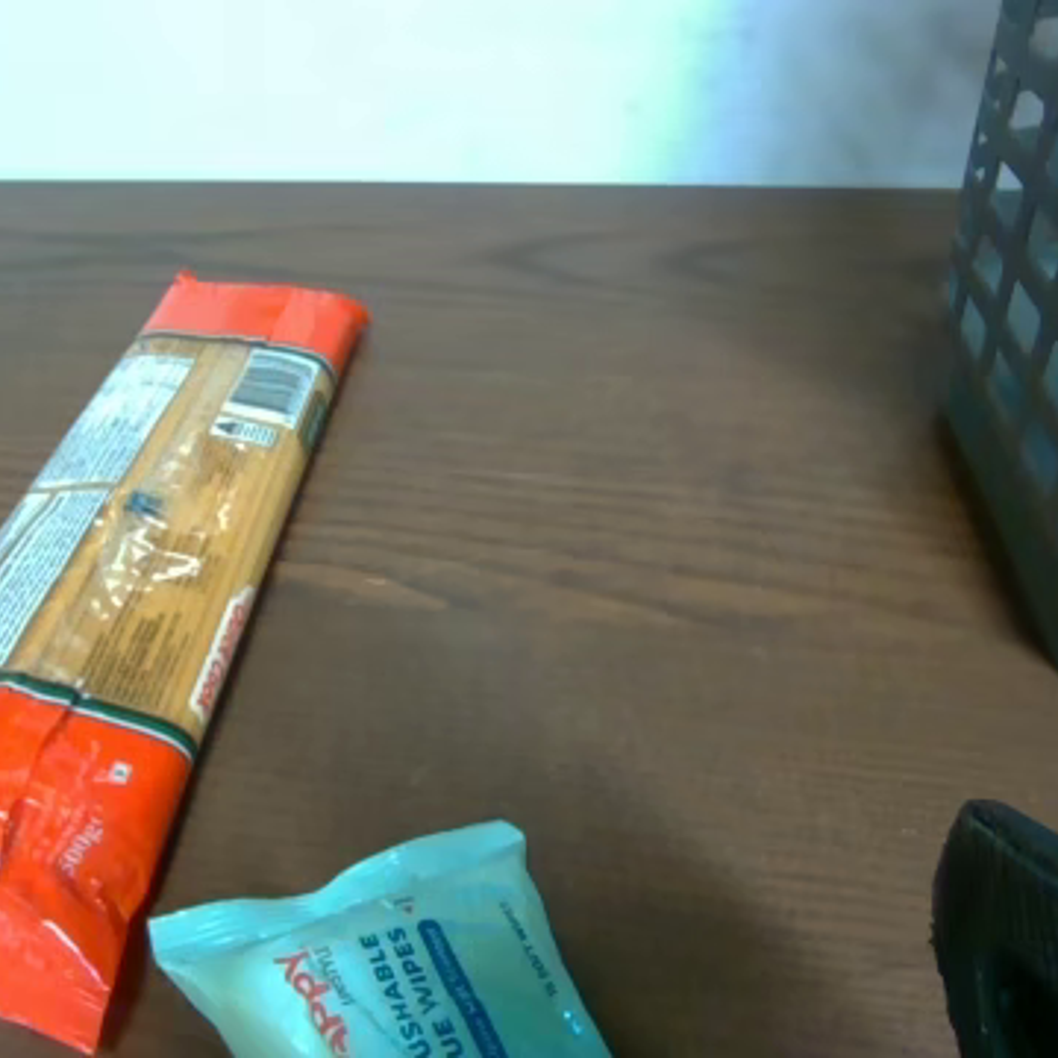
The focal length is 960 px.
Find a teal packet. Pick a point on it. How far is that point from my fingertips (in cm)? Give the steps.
Where the fingertips would meet: pixel (381, 869), depth ≈ 9.5 cm
Teal packet: pixel (401, 965), depth ≈ 18.0 cm
Forward = object depth - fingertip depth = 18.0 - 9.5 = 8.5 cm
Right of the fingertips ≈ 0.3 cm
Down from the fingertips ≈ 4.8 cm
Straight-line distance = sqrt(forward^2 + right^2 + down^2) = sqrt(8.5^2 + 0.3^2 + 4.8^2) = 9.8 cm
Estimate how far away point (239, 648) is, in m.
0.29
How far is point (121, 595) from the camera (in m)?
0.28
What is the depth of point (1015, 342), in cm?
28.3
